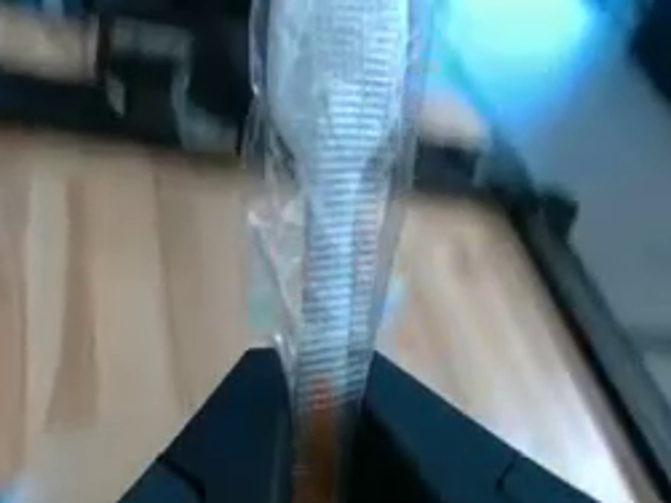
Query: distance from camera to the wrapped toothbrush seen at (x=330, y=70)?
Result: 9.6 cm
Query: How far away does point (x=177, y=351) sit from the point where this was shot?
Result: 57.5 cm
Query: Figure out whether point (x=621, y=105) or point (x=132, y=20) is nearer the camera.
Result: Point (x=132, y=20)
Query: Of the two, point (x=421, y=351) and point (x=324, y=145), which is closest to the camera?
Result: Point (x=324, y=145)
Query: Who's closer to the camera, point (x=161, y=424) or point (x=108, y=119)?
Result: Point (x=161, y=424)
